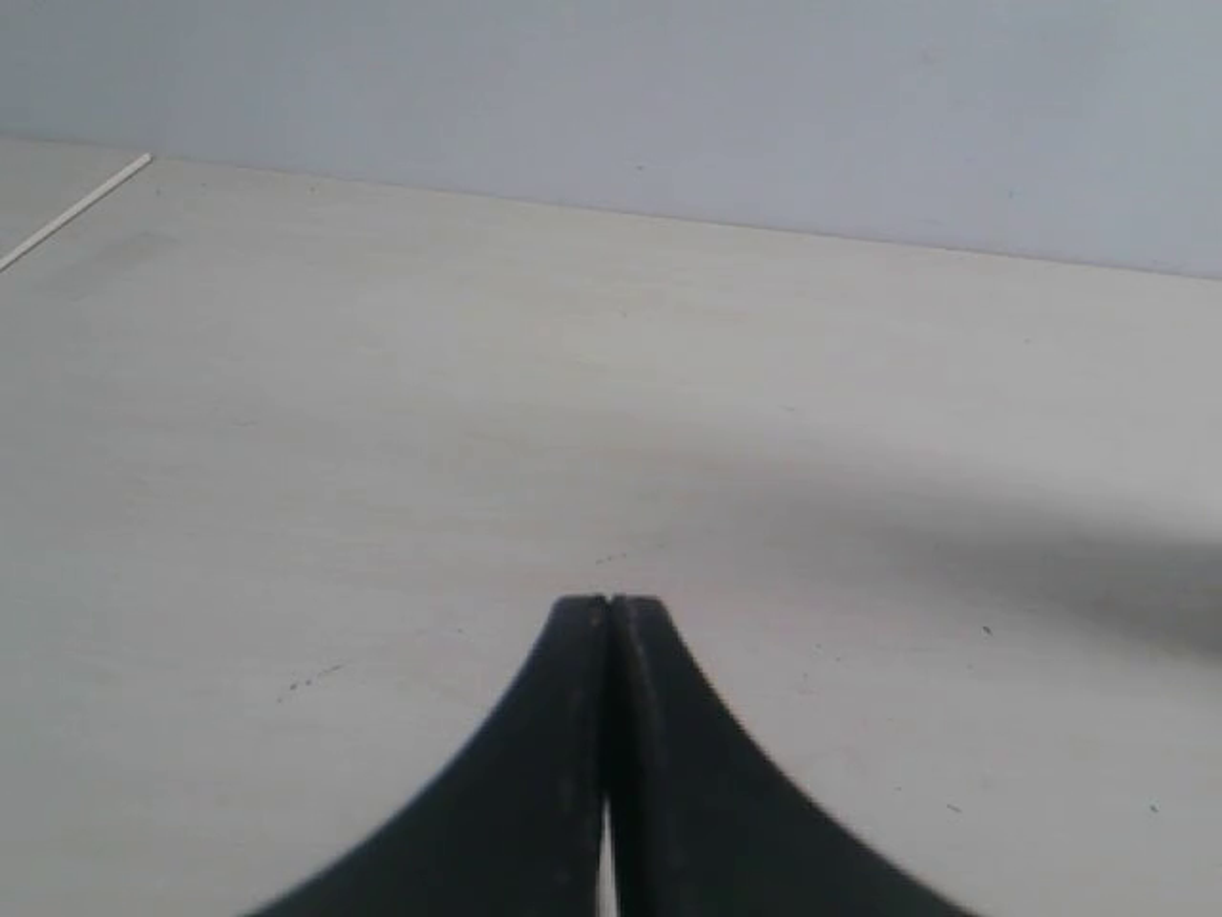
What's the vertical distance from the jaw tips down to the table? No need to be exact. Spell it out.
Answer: Seven inches.
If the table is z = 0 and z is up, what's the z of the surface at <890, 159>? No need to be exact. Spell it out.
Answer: Two inches.
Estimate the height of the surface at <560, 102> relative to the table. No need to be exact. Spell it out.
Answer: Three inches.
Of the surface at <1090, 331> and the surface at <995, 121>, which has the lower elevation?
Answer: The surface at <1090, 331>.
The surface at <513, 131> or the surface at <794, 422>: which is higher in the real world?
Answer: The surface at <513, 131>.
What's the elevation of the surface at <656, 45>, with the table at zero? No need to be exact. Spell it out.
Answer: Five inches.
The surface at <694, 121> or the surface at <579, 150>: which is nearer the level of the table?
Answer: The surface at <579, 150>.
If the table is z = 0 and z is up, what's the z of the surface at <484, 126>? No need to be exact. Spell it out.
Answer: Two inches.
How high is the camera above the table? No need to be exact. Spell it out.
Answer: Eleven inches.
